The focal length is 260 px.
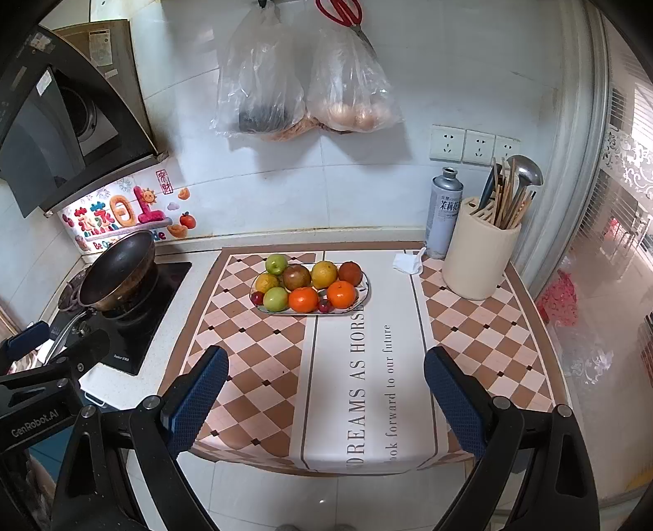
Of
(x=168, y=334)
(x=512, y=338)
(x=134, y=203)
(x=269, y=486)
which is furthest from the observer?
(x=269, y=486)

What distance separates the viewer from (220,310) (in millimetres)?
586

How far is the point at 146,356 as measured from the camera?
0.487 metres

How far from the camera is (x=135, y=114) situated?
418 millimetres

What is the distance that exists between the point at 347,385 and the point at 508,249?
0.427 metres

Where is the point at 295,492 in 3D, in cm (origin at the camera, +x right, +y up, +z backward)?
(-13.5, -97.9, -77.4)

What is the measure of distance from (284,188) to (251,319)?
342 mm

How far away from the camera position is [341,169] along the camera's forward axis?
602mm

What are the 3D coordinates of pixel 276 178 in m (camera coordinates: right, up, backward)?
(-0.128, 0.226, -0.626)

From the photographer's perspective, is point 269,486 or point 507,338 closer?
point 507,338

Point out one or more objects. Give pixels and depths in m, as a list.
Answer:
- brownish fruit (297,276): 0.570 m
- crumpled tissue (408,263): 0.638 m
- oval plate (365,291): 0.565 m
- grey spray can (443,211): 0.564 m
- cream utensil holder (480,255): 0.464 m
- black wok (118,271): 0.624 m

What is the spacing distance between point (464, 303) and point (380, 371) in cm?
26.9

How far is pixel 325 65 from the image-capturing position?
373mm

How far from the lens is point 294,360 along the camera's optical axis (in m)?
0.476

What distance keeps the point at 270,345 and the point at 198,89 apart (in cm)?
62.6

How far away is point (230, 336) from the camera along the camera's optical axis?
52.6cm

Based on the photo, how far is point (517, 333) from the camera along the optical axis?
453 mm

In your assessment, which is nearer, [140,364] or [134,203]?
[140,364]
